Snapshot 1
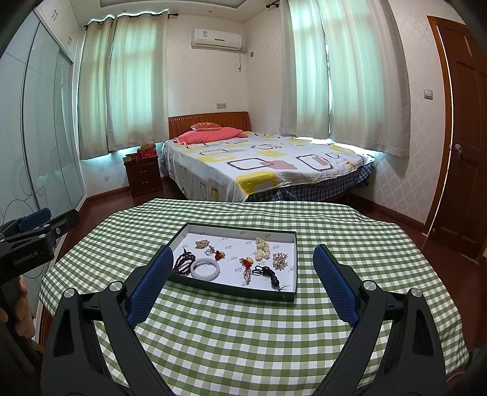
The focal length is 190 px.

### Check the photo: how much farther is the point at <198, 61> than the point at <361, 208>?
approx. 0.69 m

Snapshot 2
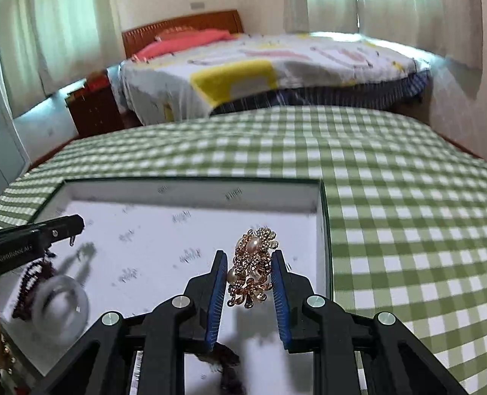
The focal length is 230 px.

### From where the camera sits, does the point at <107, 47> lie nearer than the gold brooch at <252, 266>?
no

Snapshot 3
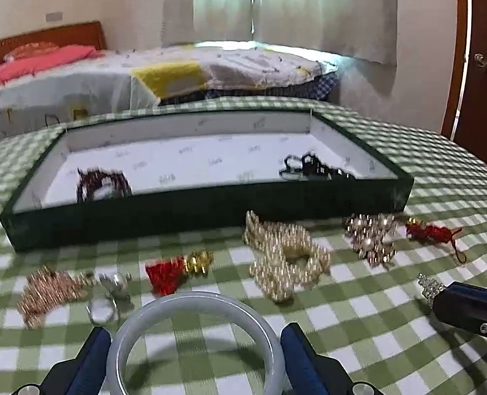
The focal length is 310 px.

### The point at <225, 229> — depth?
approx. 0.21 m

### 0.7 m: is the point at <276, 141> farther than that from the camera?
no

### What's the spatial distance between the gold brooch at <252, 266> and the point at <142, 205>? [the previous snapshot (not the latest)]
approx. 0.17 m

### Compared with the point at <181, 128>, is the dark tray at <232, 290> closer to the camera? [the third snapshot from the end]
yes

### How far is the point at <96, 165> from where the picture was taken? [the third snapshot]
approx. 0.30 m

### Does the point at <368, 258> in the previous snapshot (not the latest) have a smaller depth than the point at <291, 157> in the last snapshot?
yes

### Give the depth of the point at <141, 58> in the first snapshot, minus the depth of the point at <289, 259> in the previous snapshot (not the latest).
1.62 m

